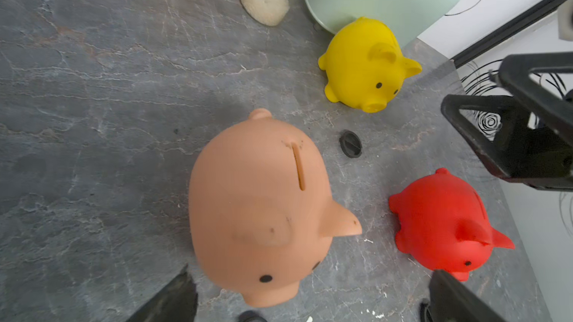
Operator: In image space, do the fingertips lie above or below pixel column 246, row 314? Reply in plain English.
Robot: The fingertips appear above pixel column 246, row 314 in the shot.
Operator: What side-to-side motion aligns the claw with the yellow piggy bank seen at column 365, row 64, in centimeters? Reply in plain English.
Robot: Lining my fingers up with the yellow piggy bank seen at column 365, row 64 takes a sideways move of 6.6 centimeters right.
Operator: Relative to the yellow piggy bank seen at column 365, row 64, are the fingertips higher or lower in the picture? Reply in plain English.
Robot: In the picture, the fingertips appear lower than the yellow piggy bank seen at column 365, row 64.
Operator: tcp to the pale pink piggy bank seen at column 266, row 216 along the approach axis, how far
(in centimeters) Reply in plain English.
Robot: In the pointing direction, the distance still to close between the jaws and the pale pink piggy bank seen at column 266, row 216 is 4.3 centimeters.
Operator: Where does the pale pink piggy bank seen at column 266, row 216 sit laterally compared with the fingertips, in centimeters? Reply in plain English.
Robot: Taken left-right from the claw, the pale pink piggy bank seen at column 266, row 216 is located 2.4 centimeters left.
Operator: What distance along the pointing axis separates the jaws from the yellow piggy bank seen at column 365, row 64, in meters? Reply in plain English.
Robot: The axial distance from the jaws to the yellow piggy bank seen at column 365, row 64 is 0.252 meters.
